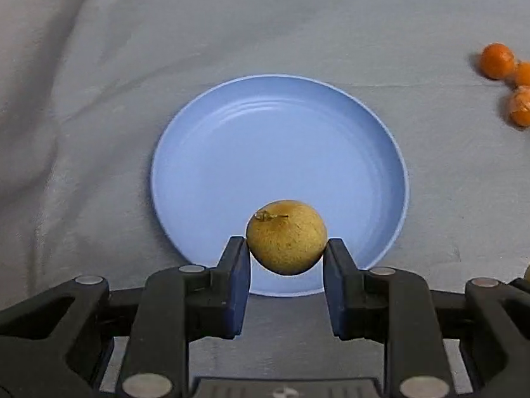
Which arrow key, left or right, moves a cursor on this image from the pale fruit @ (286, 233) toward the plastic-wrapped orange @ (525, 108)?
Answer:
Right.
Making a collage where they overlap and the real depth order is kept, which of the plastic-wrapped orange @ (525, 108) or the pale fruit @ (286, 233) goes behind?
Answer:
The plastic-wrapped orange.
Which way would a fan aimed from the pale fruit @ (286, 233) at the plastic-wrapped orange @ (525, 108) push the air, right or left as seen by the camera?
Answer:
Right.
Working up from the photo's lower edge, would the plastic-wrapped orange @ (525, 108) be met later than the pale fruit @ (286, 233)?
Answer:
Yes.
Would a depth camera at this viewpoint give the pale fruit @ (286, 233) a greater depth reading than the plastic-wrapped orange @ (525, 108)?
Answer:
No.
